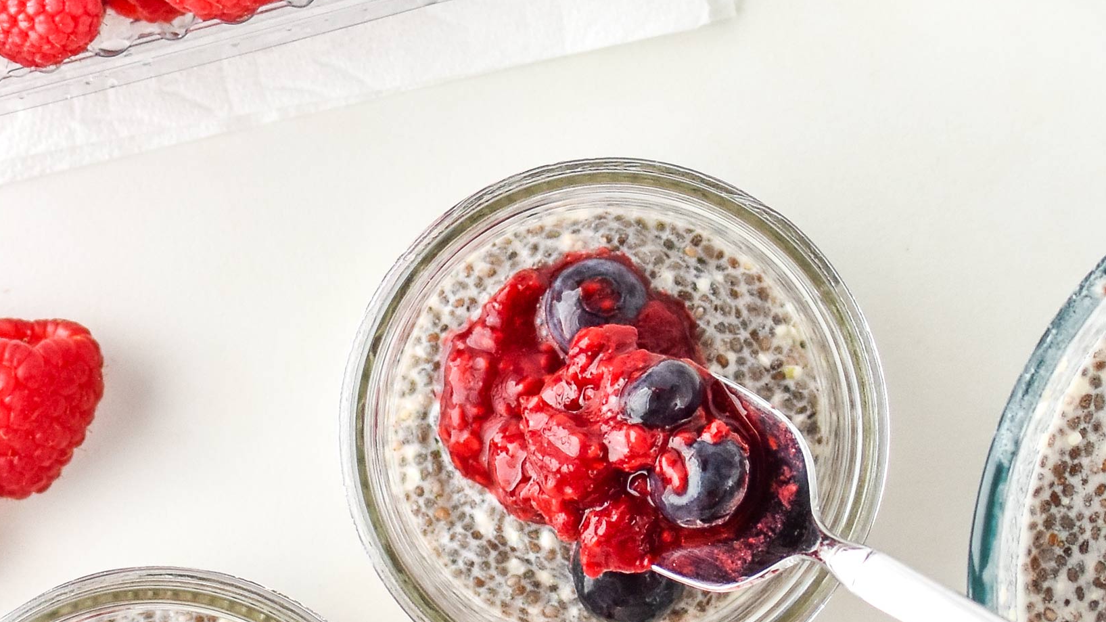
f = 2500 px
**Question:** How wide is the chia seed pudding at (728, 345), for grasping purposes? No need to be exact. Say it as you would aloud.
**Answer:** seven centimetres

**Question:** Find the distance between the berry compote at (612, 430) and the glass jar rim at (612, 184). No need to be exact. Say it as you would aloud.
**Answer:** five centimetres

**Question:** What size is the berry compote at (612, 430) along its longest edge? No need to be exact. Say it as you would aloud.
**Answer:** five centimetres

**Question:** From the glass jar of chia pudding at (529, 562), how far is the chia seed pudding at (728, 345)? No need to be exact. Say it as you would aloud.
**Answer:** four centimetres

